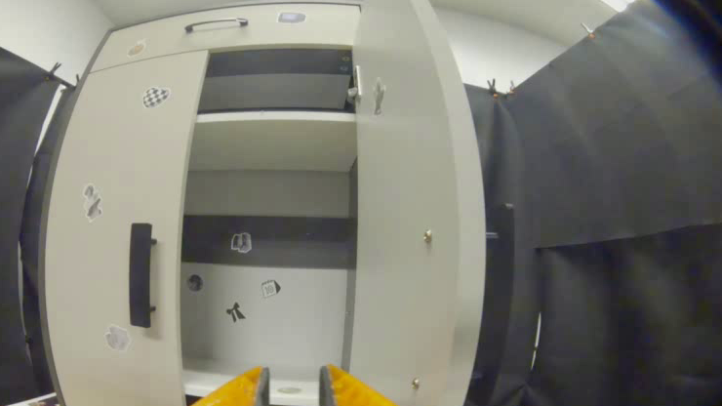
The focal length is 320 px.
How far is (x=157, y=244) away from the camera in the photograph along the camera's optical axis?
334mm

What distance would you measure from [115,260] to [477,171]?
42.9cm

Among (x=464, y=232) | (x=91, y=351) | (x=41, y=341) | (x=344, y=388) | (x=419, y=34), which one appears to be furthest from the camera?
(x=41, y=341)

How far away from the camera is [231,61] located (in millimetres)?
469

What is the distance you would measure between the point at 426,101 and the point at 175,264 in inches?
13.65

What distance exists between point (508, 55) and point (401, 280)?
4.971 ft

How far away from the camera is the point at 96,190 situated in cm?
33.0

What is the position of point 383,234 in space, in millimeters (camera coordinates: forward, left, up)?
(281, -21, -32)

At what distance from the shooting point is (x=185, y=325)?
563mm

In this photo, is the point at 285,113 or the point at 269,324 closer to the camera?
the point at 285,113

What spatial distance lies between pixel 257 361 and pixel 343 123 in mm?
566

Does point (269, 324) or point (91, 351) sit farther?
point (269, 324)

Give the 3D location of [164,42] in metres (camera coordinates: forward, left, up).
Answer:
(0.414, 0.321, 0.352)

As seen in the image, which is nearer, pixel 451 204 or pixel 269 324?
pixel 451 204

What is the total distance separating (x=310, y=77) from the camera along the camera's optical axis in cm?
55.1

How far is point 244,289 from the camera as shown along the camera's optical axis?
23.62 inches

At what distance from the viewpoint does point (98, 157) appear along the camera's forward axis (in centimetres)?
34.2

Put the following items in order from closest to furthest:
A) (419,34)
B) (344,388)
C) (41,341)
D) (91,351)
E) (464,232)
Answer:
1. (344,388)
2. (464,232)
3. (419,34)
4. (91,351)
5. (41,341)

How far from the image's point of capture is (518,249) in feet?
3.21

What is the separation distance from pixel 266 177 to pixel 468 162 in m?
0.56

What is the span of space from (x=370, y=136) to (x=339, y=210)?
1.065 ft

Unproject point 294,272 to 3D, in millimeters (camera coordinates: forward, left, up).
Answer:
(619, 136, -163)

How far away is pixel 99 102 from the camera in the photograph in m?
0.36
